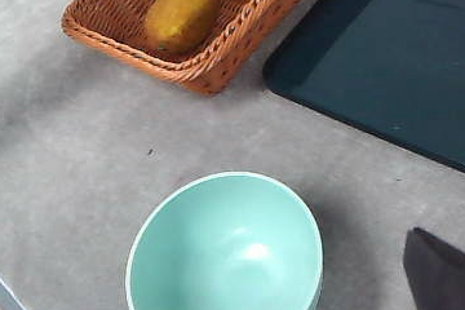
**Tell me how to nudge the arm so it's aiming right at the bowl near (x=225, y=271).**
2.3 centimetres to the right / 17.0 centimetres down

**Determine the left-right offset of the dark tray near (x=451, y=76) from the fingertips.**
18.8 centimetres to the right

**Where is the yellow mango left-right relative to the gripper fingers, and how far?**
0.9 centimetres to the left

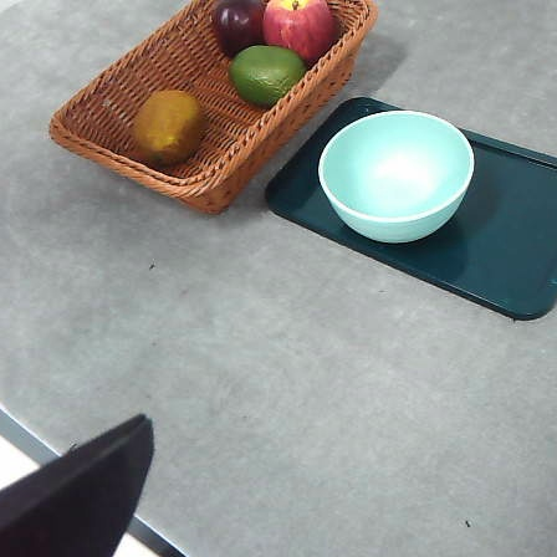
**Tell me how to nudge the arm so it's aiming right at the golden oval fruit.**
16.2 centimetres to the left / 3.3 centimetres up

**Determine the left-right offset of the dark tray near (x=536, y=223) from the fingertips.**
14.5 centimetres to the right

**Where is the bowl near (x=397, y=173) left-right relative to the gripper fingers, and how far?**
3.3 centimetres to the right

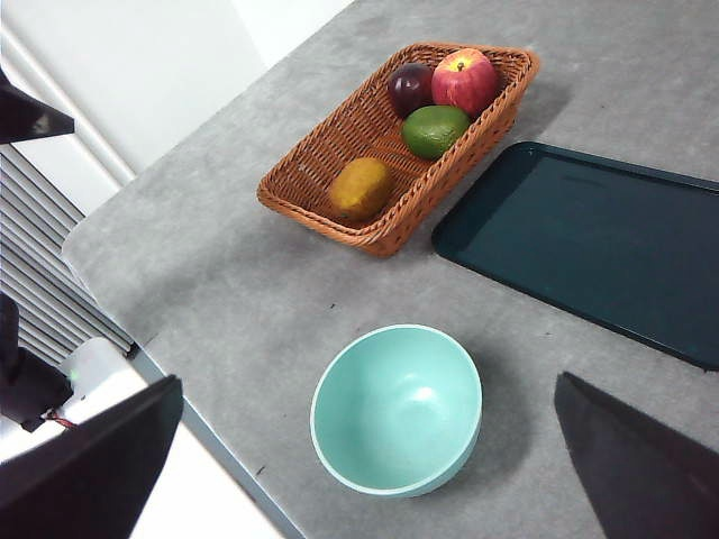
**Tell me how to nudge the arm so it's aiming right at the green fruit.**
6.7 centimetres to the right / 1.6 centimetres up

**Determine the left-right offset of the golden oval fruit from the fingertips.**
0.9 centimetres to the left

